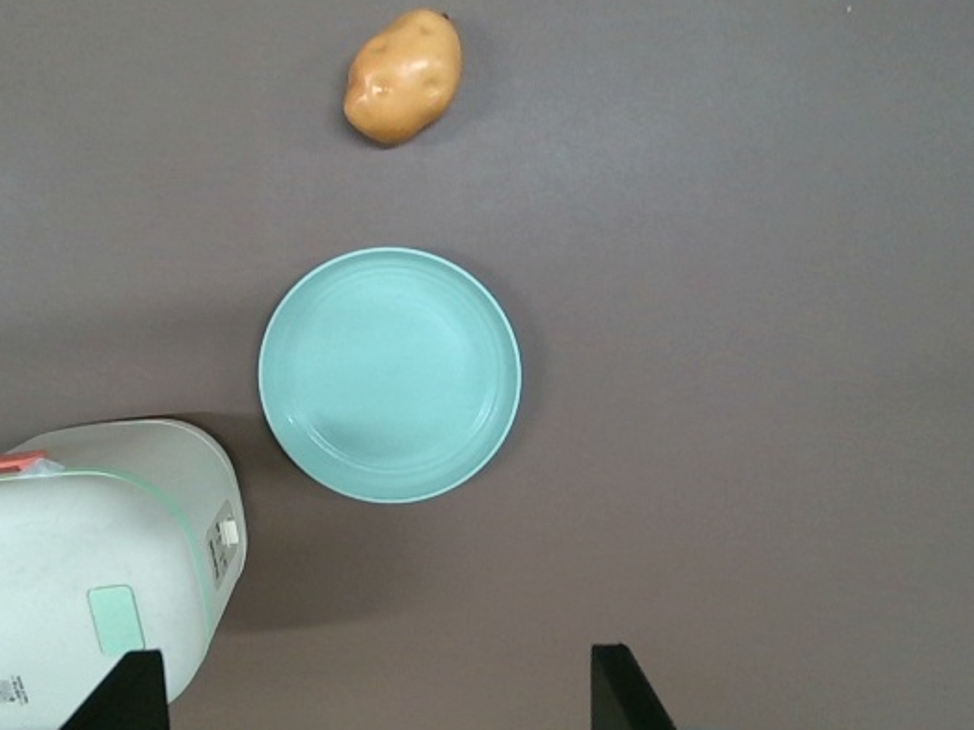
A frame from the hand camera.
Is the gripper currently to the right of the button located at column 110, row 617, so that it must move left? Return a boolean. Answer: true
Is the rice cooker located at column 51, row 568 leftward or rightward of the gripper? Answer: left
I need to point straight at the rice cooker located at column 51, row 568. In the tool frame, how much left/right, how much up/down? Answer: 8.2 inches to the left; 3.1 inches down
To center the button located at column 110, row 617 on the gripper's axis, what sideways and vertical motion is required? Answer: 7.0 inches to the left; 4.3 inches down
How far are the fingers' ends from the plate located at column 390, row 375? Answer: around 16.5 inches
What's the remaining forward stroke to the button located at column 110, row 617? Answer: around 9.7 inches
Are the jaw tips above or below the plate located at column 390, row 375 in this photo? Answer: below
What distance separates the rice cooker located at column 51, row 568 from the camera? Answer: around 16.1 inches
